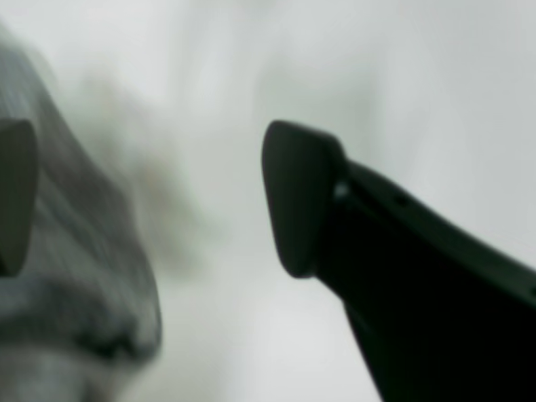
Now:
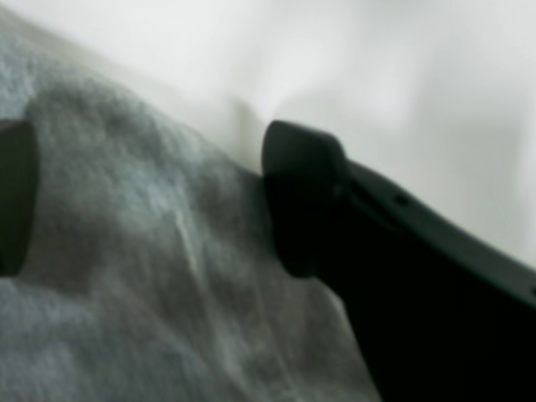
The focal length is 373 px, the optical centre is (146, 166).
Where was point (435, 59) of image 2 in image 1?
out of view
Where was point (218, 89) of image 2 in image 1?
[7, 2]
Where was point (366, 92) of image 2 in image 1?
out of view
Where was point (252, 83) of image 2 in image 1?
out of view
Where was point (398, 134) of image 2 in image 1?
[120, 22]
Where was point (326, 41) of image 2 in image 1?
out of view
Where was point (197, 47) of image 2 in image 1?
out of view
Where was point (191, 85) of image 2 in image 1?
out of view
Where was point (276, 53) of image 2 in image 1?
out of view
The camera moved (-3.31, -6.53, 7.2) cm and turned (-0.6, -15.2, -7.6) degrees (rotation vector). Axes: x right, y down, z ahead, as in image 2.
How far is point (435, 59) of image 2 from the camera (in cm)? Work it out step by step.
Same point in image 1: out of view, so can't triangulate
Estimated depth ≈ 11.8 cm
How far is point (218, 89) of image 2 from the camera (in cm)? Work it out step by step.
Same point in image 1: (7, 2)
Lens distortion: small
Corrected for the turn = (7, 2) rotated by (0.6, 15.2, 7.6) degrees = (133, -4)
Parallax in y = -4 − 89 = -93 px
Pixels from centre = -4 − 166 = -170 px
Depth = (focal length × move down − pixels from centre × move ahead) / parallax = (373 × (-6.53) − (-170) × 7.2) / (-93) = (-2435.69 − (-1224)) / (-93) = -1211.69 / (-93) = 13.0 cm
